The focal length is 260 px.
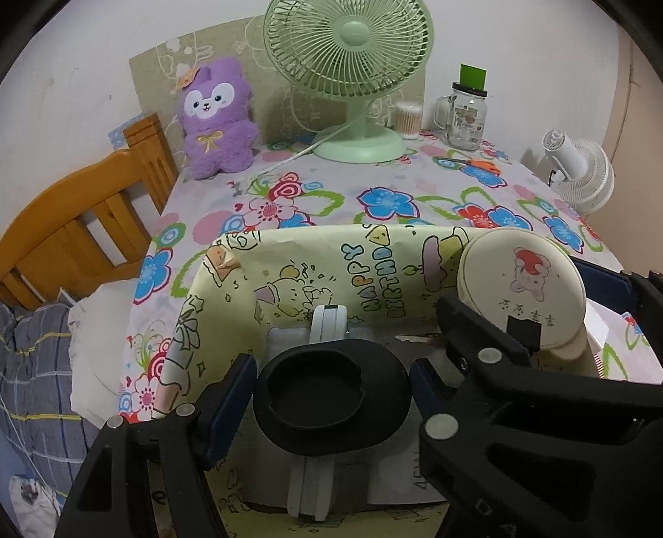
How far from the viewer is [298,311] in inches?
6.72

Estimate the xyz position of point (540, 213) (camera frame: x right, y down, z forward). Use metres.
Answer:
(0.324, -0.094, 0.307)

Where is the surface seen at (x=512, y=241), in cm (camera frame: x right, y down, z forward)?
(9.8, -1.7, 11.8)

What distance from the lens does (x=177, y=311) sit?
0.722 ft

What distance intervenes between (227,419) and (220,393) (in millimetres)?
10

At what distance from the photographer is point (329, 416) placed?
0.094 m

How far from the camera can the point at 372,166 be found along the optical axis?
1.265 feet

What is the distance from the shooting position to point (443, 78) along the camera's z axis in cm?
44.7

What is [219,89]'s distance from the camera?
32.6 cm

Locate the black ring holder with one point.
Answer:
(333,401)

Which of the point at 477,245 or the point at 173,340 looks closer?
the point at 173,340

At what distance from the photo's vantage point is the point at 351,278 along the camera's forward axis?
0.148m

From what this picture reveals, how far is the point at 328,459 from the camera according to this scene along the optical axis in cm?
9.7

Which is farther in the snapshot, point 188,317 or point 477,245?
point 477,245

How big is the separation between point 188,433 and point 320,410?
55 mm

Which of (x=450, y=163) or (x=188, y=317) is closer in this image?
(x=188, y=317)

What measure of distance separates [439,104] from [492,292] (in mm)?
521
